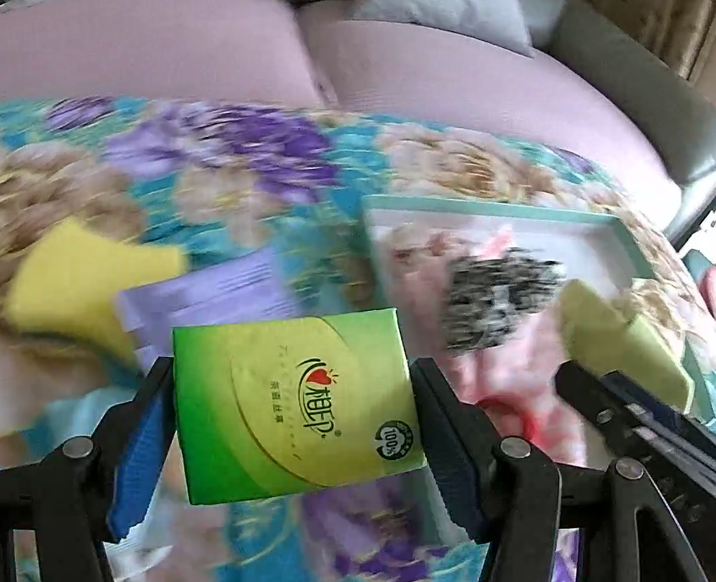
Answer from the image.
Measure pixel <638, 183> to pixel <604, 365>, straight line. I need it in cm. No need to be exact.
About 58 cm apart.

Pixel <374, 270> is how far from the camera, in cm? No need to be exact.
Depth: 27 cm.

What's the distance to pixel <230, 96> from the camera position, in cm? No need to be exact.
40 cm or so.

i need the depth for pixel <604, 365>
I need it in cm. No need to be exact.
Roughly 25 cm from the viewpoint.

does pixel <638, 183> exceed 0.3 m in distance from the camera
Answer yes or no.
Yes.

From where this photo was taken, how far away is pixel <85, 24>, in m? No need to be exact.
Around 0.43 m.

